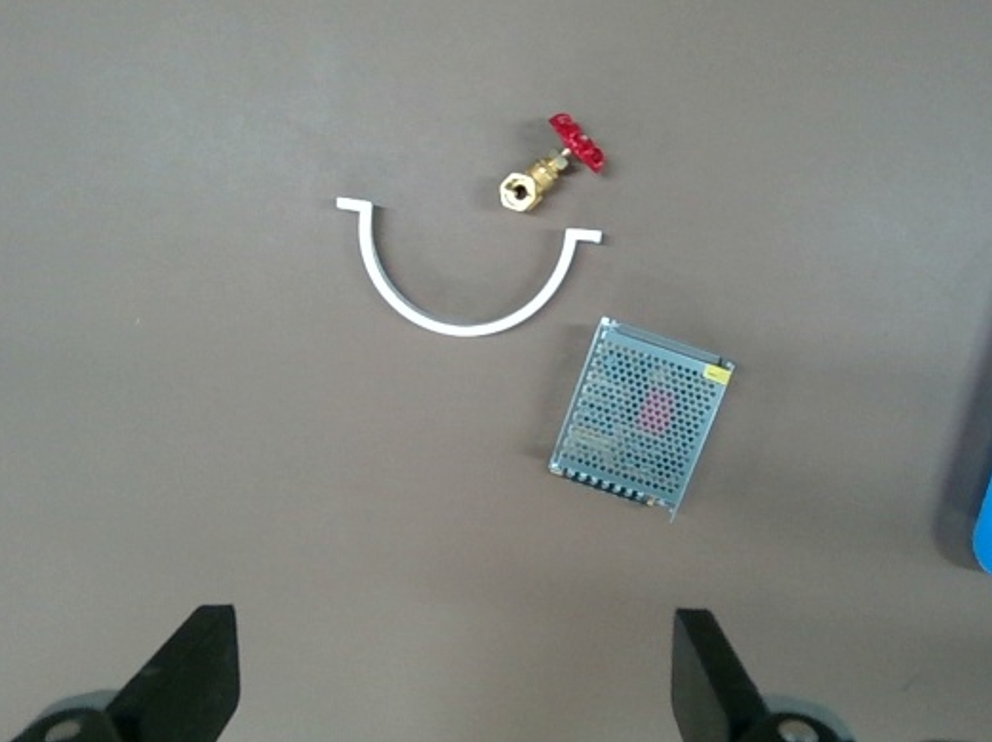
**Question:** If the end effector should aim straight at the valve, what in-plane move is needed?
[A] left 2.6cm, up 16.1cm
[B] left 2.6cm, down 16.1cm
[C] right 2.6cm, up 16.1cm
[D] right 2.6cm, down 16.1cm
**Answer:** [C]

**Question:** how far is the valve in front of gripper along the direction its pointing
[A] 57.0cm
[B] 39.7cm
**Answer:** [B]

